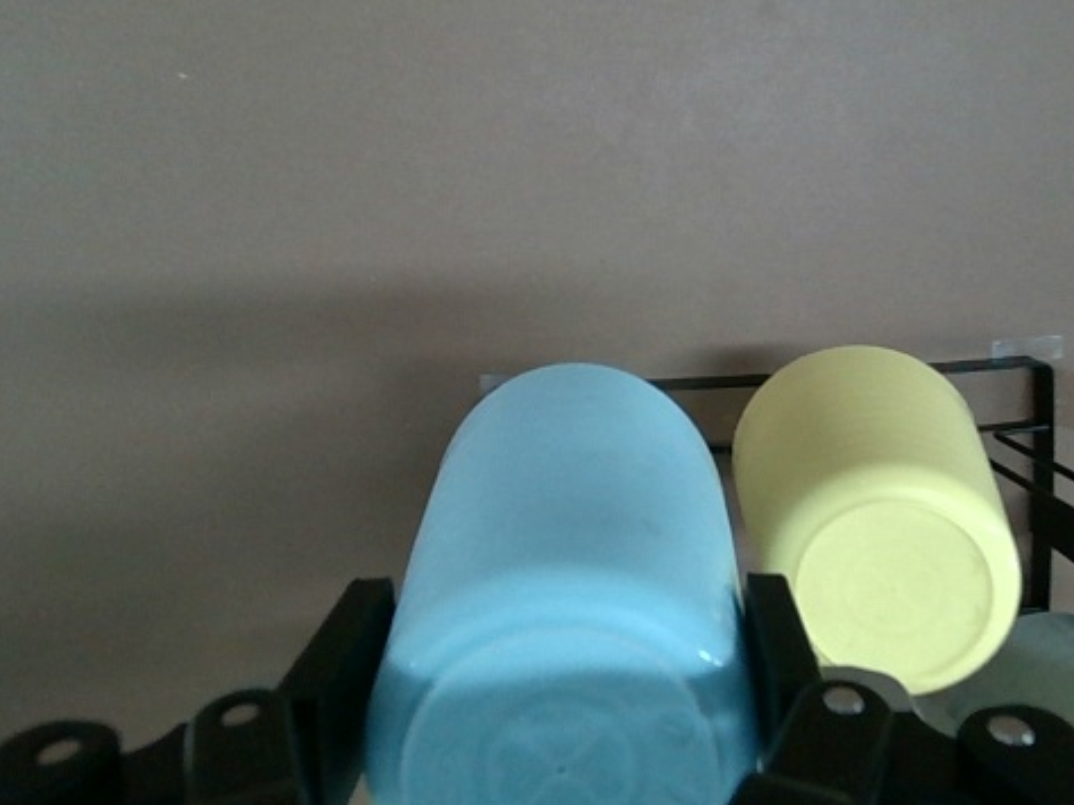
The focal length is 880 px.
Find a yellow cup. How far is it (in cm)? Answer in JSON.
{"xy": [862, 475], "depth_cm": 20.2}
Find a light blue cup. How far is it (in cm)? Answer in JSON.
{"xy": [560, 679], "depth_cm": 11.8}
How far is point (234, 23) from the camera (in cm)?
32.2
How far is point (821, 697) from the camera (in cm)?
11.3
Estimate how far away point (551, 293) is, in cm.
34.5
